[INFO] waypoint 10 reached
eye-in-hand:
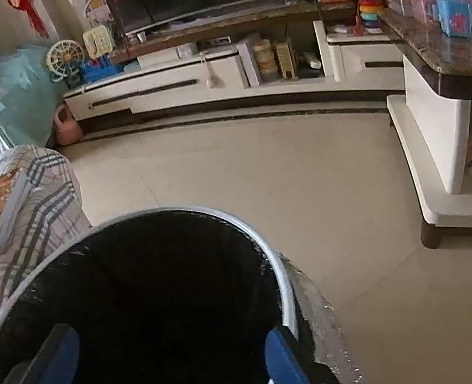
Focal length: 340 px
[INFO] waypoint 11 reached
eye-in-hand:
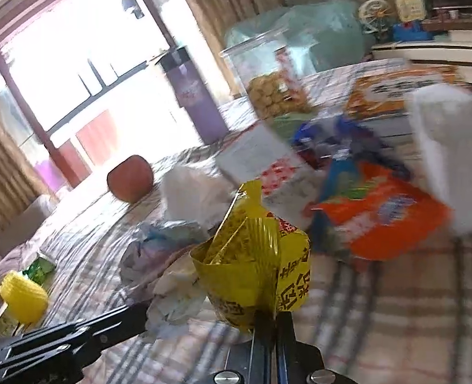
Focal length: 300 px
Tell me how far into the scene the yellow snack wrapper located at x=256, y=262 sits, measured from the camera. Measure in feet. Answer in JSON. {"estimate_ft": 0.4}
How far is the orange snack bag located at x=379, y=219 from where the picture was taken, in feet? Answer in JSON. {"estimate_ft": 0.5}
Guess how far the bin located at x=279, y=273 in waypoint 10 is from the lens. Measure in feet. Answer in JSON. {"estimate_ft": 0.5}
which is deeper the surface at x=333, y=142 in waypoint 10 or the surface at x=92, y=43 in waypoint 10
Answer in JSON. {"estimate": "surface at x=92, y=43 in waypoint 10"}
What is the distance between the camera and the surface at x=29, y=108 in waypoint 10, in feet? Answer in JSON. {"estimate_ft": 5.5}
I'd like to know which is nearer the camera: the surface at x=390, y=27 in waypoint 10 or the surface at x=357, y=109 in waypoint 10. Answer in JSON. {"estimate": "surface at x=390, y=27 in waypoint 10"}
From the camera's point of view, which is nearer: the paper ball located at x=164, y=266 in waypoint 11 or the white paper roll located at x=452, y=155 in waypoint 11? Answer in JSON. {"estimate": "white paper roll"}
